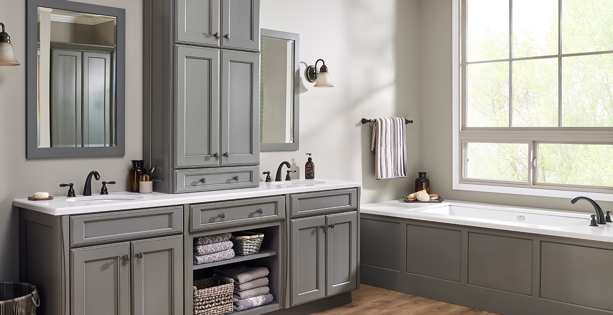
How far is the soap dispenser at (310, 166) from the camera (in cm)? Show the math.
Edges: (309, 153), (309, 179)
Real size: about 20.6 cm
Apparent size = 179 - 153 = 26 px
Focal length: about 490 px
Depth = focal length * real size / apparent size = 490 * 20.6 / 26 = 388.2 cm
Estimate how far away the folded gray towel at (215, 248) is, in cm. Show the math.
Edges: (193, 251), (233, 244)
Real size: about 24.3 cm
Apparent size = sqrt((233 - 193)^2 + (251 - 244)^2) = 41 px
Depth = focal length * real size / apparent size = 490 * 24.3 / 41 = 290.4 cm
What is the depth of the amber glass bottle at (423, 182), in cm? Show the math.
Edges: (418, 172), (429, 193)
Real size: about 24.3 cm
Apparent size = sqrt((429 - 418)^2 + (193 - 172)^2) = 24 px
Depth = focal length * real size / apparent size = 490 * 24.3 / 24 = 496.1 cm
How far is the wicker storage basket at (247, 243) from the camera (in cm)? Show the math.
Edges: (230, 239), (263, 239)
Real size: about 20.9 cm
Apparent size = 263 - 230 = 33 px
Depth = focal length * real size / apparent size = 490 * 20.9 / 33 = 310.3 cm
